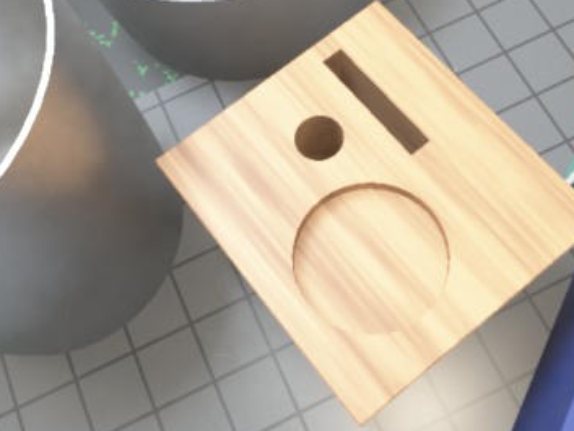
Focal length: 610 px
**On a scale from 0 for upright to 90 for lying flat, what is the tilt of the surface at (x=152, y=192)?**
2°

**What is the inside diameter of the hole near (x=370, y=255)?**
5 cm

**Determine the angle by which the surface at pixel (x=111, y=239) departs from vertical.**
2°

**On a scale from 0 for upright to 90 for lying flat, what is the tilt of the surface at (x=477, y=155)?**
90°

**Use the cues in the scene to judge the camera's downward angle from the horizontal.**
70°

